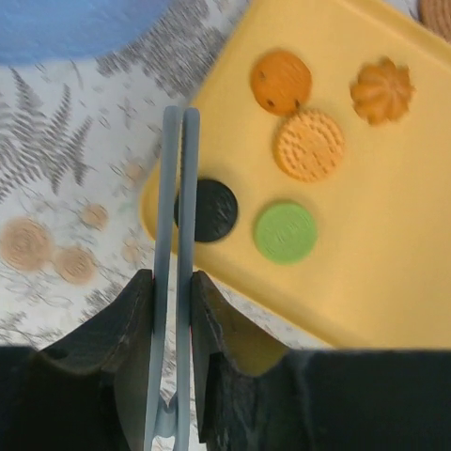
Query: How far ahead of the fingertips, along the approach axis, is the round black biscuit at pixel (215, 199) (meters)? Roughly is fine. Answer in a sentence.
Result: Along the gripper's pointing direction, the round black biscuit at pixel (215, 199) lies ahead of the fingertips by 0.12 m.
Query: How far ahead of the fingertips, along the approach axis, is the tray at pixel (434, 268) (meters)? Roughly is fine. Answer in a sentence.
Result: Along the gripper's pointing direction, the tray at pixel (434, 268) lies ahead of the fingertips by 0.09 m.
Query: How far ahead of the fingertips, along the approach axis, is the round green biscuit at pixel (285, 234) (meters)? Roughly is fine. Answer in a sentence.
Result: Along the gripper's pointing direction, the round green biscuit at pixel (285, 234) lies ahead of the fingertips by 0.10 m.
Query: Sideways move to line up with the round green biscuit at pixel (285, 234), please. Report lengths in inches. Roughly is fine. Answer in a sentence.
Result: To line the gripper up with the round green biscuit at pixel (285, 234), it needs to move 3 in to the right.
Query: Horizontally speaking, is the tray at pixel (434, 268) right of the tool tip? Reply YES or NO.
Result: YES
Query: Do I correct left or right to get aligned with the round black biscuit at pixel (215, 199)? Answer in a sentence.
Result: Horizontally, the round black biscuit at pixel (215, 199) is offset from the gripper to the right.
